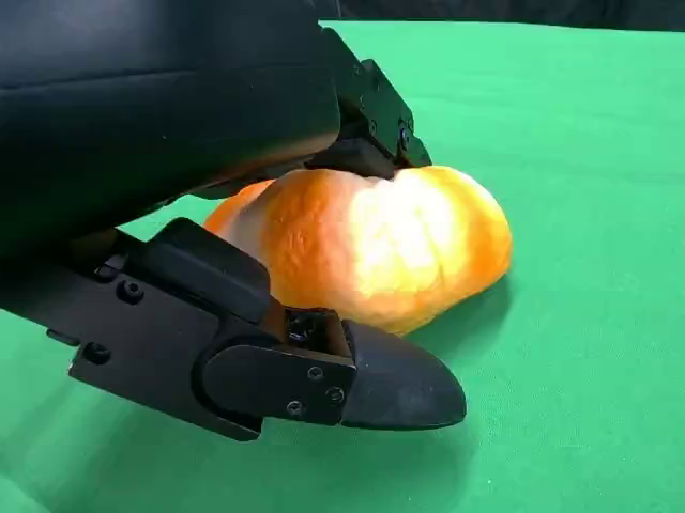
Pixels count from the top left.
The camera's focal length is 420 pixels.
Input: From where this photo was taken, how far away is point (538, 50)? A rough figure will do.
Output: ~35 cm
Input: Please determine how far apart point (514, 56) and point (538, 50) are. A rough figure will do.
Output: ~2 cm
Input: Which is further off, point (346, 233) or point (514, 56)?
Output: point (514, 56)
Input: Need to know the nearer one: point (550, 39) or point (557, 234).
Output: point (557, 234)
